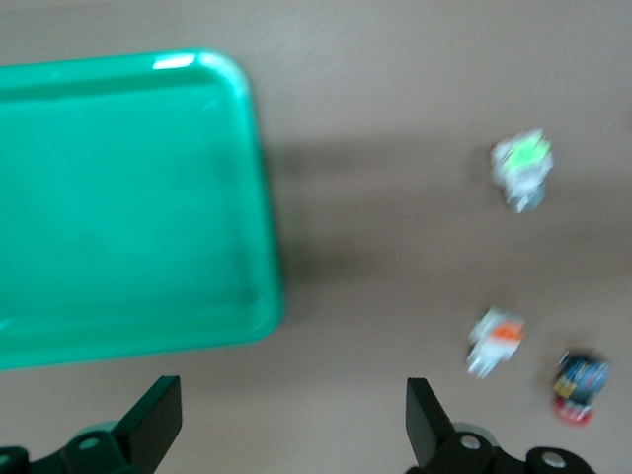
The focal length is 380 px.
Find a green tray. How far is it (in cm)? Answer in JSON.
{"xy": [136, 239], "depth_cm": 36.4}
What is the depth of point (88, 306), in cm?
38.6
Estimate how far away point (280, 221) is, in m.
0.366
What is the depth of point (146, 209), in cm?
35.4
